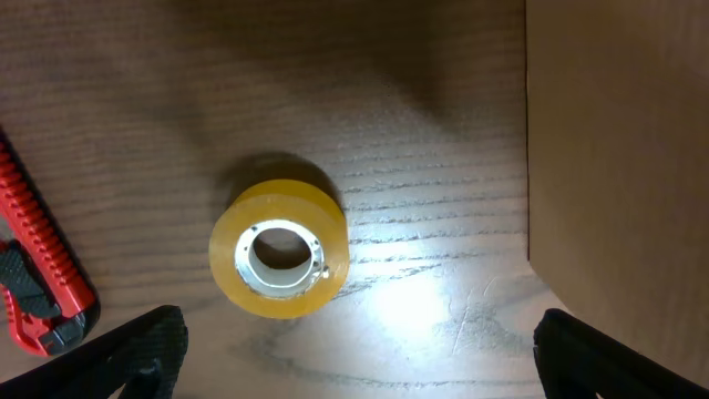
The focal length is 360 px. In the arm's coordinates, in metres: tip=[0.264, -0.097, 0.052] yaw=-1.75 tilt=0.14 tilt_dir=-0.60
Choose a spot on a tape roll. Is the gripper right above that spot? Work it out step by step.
Tape roll: at (281, 204)
Where the gripper would land: (348, 250)
Error right in the picture ≈ -0.024 m
Error up in the picture ≈ 0.019 m
Picture right, in the arm's axes = (cos(yaw), sin(yaw)) = (cos(-1.75), sin(-1.75)) = (-0.178, -0.984)
Picture up, in the arm's axes = (-sin(yaw), cos(yaw)) = (0.984, -0.178)
Move = error right × picture right + error up × picture up = -0.024 × (-0.178, -0.984) + 0.019 × (0.984, -0.178) = (0.023, 0.020) m
Goal = tip + move = (0.264, -0.097) + (0.023, 0.020) = (0.287, -0.077) m
Length of the move = √(0.023² + 0.020²) = 0.030 m
Lined up (within 0.02 m)? 0.030 ≥ 0.02, so no
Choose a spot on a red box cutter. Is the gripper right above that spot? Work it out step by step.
Red box cutter: at (48, 293)
Where the gripper would land: (348, 250)
Error right in the picture ≈ -0.126 m
Error up in the picture ≈ -0.023 m
Picture right, in the arm's axes = (cos(yaw), sin(yaw)) = (cos(-1.75), sin(-1.75)) = (-0.178, -0.984)
Picture up, in the arm's axes = (-sin(yaw), cos(yaw)) = (0.984, -0.178)
Move = error right × picture right + error up × picture up = -0.126 × (-0.178, -0.984) + (-0.023) × (0.984, -0.178) = (0.000, 0.128) m
Goal = tip + move = (0.264, -0.097) + (0.000, 0.128) = (0.264, 0.031) m
Length of the move = √(0.000² + 0.128²) = 0.128 m
Lined up (within 0.02 m)? 0.128 ≥ 0.02, so no
